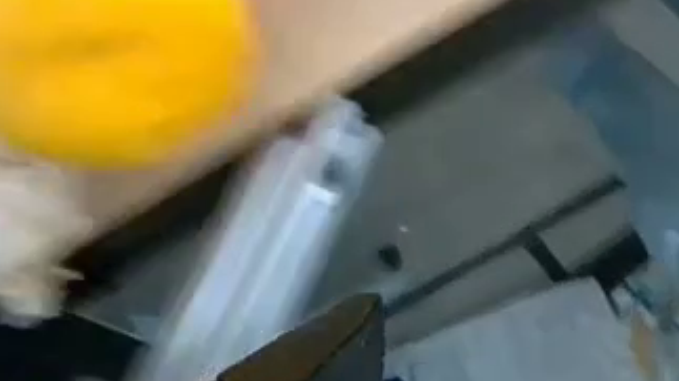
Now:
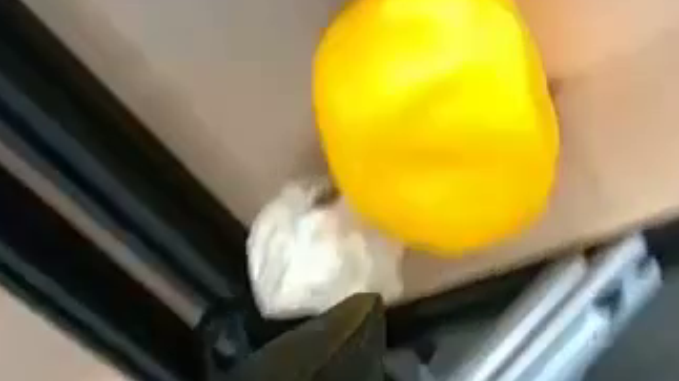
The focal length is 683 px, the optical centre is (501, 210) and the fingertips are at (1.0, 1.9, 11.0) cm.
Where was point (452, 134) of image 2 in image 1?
[103, 1]
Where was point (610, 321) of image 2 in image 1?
[342, 193]
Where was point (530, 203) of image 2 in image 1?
[225, 82]
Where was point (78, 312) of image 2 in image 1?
out of view
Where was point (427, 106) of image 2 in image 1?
out of view
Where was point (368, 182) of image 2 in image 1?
[1, 94]
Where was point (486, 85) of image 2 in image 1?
out of view
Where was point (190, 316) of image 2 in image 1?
out of view
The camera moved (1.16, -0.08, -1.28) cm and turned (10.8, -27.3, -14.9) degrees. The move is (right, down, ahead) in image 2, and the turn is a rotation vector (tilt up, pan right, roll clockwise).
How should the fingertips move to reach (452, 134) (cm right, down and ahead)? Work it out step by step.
Same point in image 1: (103, 1)
Lens distortion: small
With the camera's turn undone = (103, 1) rotated by (-10.8, 27.3, 14.9) degrees = (510, 112)
Shift in x = 510 - 452 = 58 px
Pixels from centre = 510 - 501 = 9 px
Depth = (focal length × move right - pixels from centre × move ahead) / shift = (683 × 1.16 - 9 × (-1.28)) / 58 = (792.28 - (-11.52)) / 58 = 803.8 / 58 = 13.9 cm
Right of the camera = (x - centre x) × depth / focal length = (452 - 501) × 13.9 / 683 = -1.0 cm
Down from the camera = (y - centre y) × depth / focal length = (134 - 210) × 13.9 / 683 = -1.5 cm
From the fingertips = (right, down, depth) - fingertips = (-1.0, -1.5, 13.9) - (1.0, 1.9, 11.0) = (-2.0, -3.4, 2.9) cm
Between the fingers? no
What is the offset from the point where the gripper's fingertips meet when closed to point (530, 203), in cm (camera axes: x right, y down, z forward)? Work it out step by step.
Same point in image 1: (225, 82)
Lens distortion: small
With the camera's turn undone = (225, 82) rotated by (-10.8, 27.3, 14.9) degrees = (586, 197)
Shift in x = 586 - 530 = 56 px
Pixels from centre = 586 - 501 = 85 px
Depth = (focal length × move right - pixels from centre × move ahead) / shift = (683 × 1.16 - 85 × (-1.28)) / 56 = (792.28 - (-108.8)) / 56 = 901.08 / 56 = 16.1 cm
Right of the camera = (x - centre x) × depth / focal length = (530 - 501) × 16.1 / 683 = 0.7 cm
Down from the camera = (y - centre y) × depth / focal length = (203 - 210) × 16.1 / 683 = -0.2 cm
From the fingertips = (right, down, depth) - fingertips = (0.7, -0.2, 16.1) - (1.0, 1.9, 11.0) = (-0.3, -2.1, 5.1) cm
Between the fingers? no
